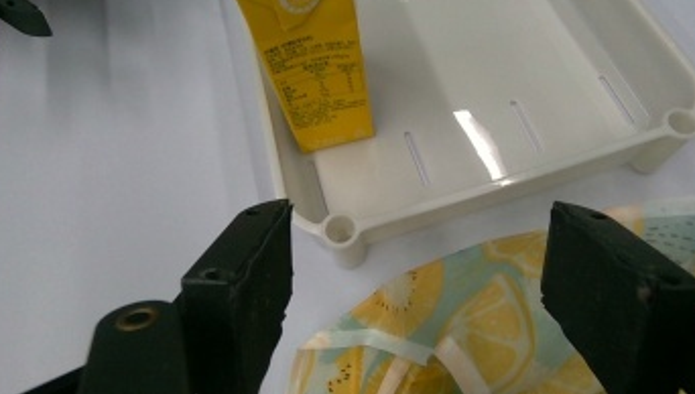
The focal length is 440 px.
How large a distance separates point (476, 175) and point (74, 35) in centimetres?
28.6

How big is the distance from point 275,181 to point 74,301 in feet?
0.408

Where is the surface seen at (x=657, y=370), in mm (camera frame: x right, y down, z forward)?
(49, 28, 66)

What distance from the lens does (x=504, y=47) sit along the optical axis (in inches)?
10.39

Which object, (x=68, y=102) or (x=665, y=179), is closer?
(x=665, y=179)

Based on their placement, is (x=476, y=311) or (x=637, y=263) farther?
(x=476, y=311)

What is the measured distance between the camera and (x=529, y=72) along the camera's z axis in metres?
0.254

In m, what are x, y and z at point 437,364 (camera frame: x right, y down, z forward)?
(0.029, 0.054, 0.141)

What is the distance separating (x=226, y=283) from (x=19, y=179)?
26.1cm

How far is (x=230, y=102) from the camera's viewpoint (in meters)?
0.274

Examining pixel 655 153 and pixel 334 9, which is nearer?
pixel 334 9

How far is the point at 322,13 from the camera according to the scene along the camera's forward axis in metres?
0.166

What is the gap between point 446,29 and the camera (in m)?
0.276

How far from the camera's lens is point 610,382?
0.073 metres

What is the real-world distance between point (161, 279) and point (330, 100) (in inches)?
4.88

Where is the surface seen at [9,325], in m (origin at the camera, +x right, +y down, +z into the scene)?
(-0.167, 0.064, 0.228)

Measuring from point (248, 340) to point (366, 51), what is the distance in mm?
233

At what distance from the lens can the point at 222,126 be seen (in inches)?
10.48

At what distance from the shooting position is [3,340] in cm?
22.5

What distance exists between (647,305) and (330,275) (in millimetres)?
165

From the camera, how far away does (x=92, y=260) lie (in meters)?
0.239

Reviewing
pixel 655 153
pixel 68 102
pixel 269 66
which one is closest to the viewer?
pixel 269 66

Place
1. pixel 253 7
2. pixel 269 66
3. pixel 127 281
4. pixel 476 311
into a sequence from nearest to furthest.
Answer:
1. pixel 476 311
2. pixel 253 7
3. pixel 269 66
4. pixel 127 281
